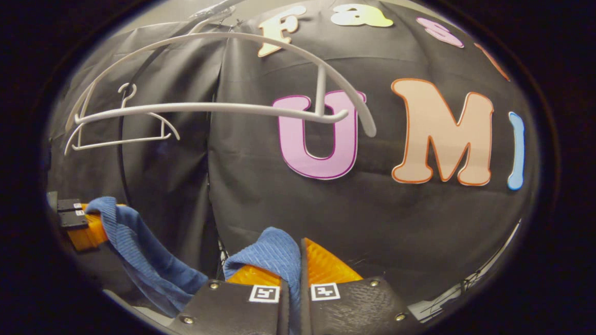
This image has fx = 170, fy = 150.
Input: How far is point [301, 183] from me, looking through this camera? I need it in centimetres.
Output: approximately 54.3cm
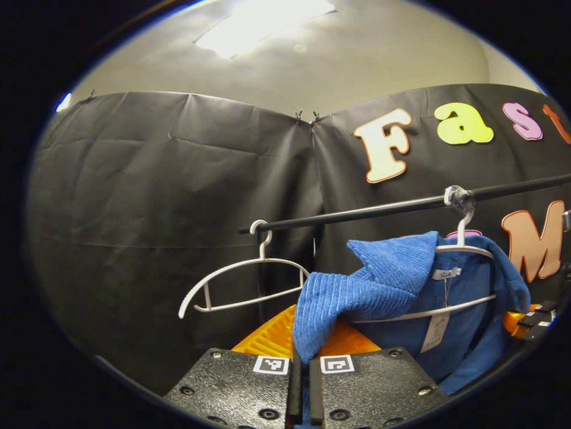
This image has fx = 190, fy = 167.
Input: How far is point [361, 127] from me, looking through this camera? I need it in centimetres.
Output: approximately 73.1cm
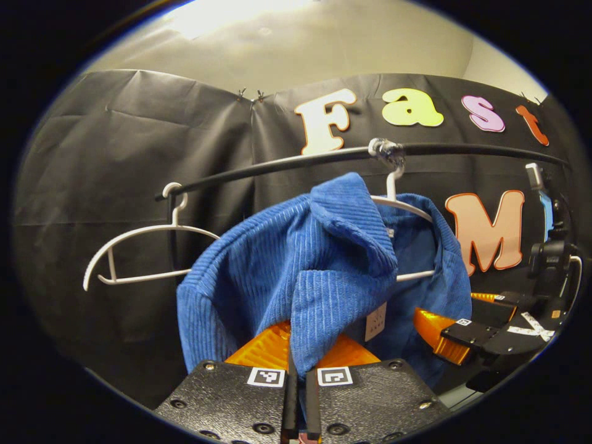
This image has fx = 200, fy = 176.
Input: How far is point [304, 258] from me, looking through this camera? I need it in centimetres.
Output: approximately 12.7cm
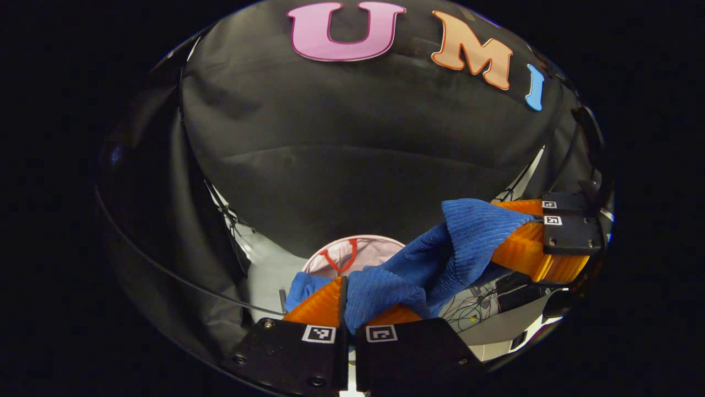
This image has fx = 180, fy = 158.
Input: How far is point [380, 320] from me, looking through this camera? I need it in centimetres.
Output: approximately 7.6cm
